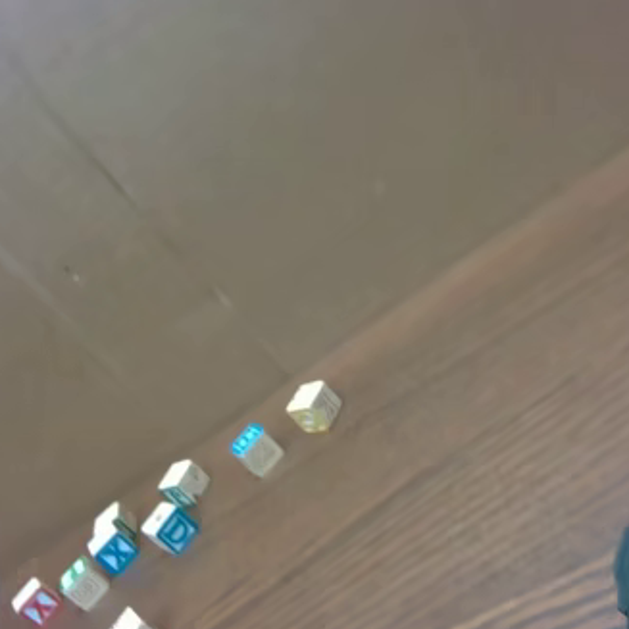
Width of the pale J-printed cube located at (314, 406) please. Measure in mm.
My estimate is 39 millimetres.

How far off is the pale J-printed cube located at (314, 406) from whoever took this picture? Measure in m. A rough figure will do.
About 0.52 metres from the camera.

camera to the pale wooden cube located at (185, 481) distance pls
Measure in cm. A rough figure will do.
I'd estimate 58 centimetres.

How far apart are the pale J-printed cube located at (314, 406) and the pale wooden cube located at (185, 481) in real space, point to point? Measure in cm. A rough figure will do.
My estimate is 15 centimetres.

